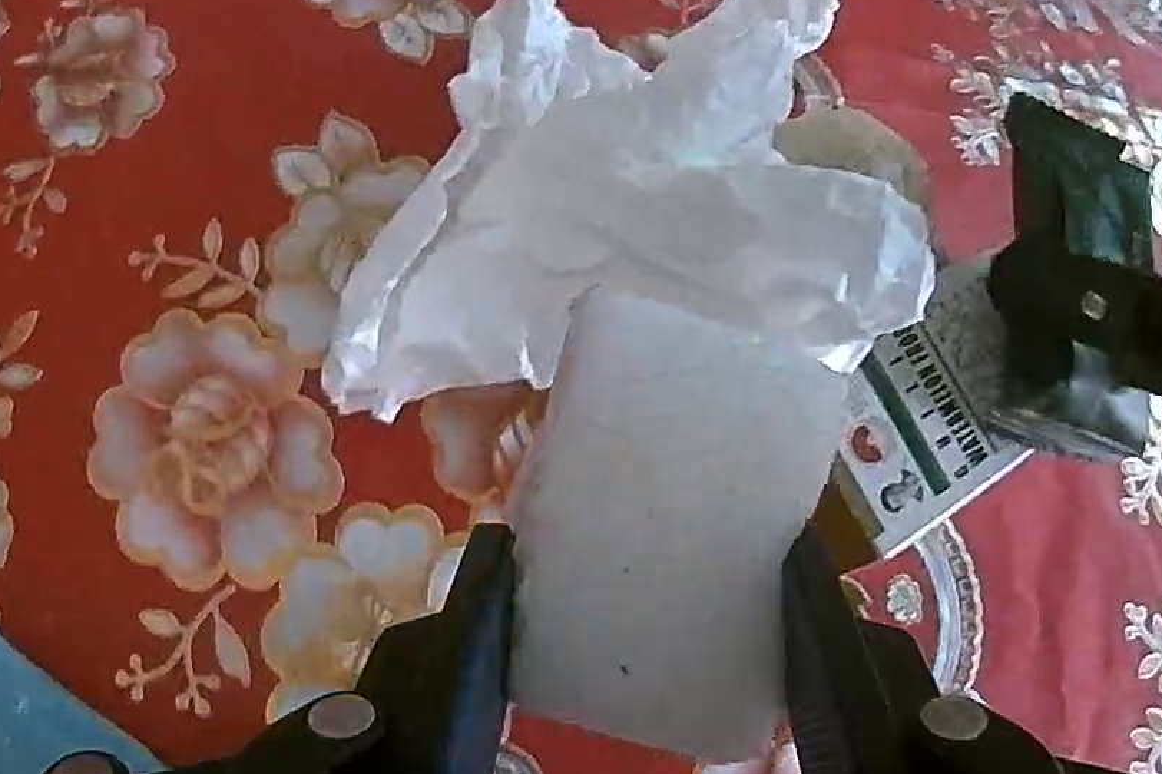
[request] Bucketing x into two bins where bin 0 is the left half, which does the part of the white-and-green printed carton near (930, 412) fall in, column 0 or column 1?
(1) column 0 (2) column 1
[reply] (2) column 1
[request] Swinging the camera left or right would put the white-and-green printed carton near (930, 412) farther from the centre of view. Which is it?
(1) right (2) left
[reply] (2) left
[request] To focus on the crumpled white tissue near (644, 211) instead of the white rectangular foam-like block near (672, 512), should a photographer set the lens nearer or farther?
(1) nearer (2) farther
[reply] (2) farther
